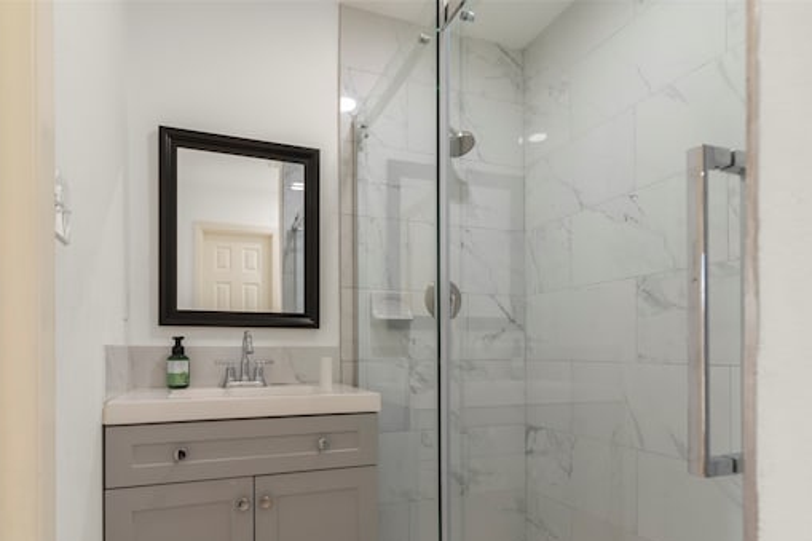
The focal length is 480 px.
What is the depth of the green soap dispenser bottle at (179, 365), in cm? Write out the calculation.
Edges: (178, 336), (177, 389)
Real size ≈ 19.5 cm
Size in pixels = √((178 − 177)² + (389 − 336)²) = 53 px
Depth = focal length × real size ÷ size in pixels = 480 × 19.5 ÷ 53 = 176.6 cm
